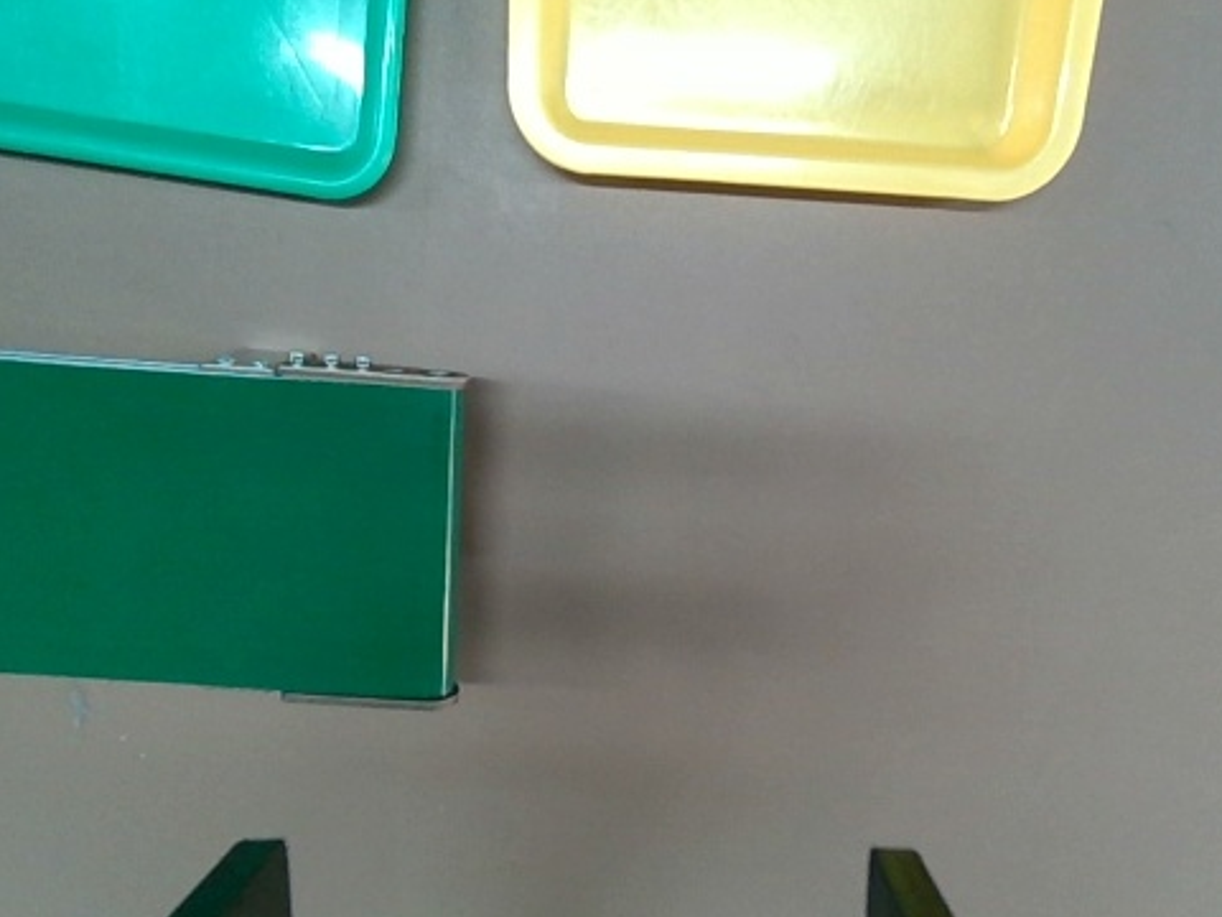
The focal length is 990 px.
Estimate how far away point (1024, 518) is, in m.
0.528
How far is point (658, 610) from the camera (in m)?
0.535
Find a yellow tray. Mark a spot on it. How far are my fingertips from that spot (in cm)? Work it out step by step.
Where the fingertips would meet: at (588, 872), depth ≈ 16.4 cm
Yellow tray: at (813, 44), depth ≈ 46.2 cm
Forward = object depth - fingertip depth = 46.2 - 16.4 = 29.8 cm
Right of the fingertips ≈ 8.6 cm
Down from the fingertips ≈ -28.1 cm
Straight-line distance = sqrt(forward^2 + right^2 + down^2) = sqrt(29.8^2 + 8.6^2 + (-28.1)^2) = 41.9 cm
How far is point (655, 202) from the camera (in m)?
0.478
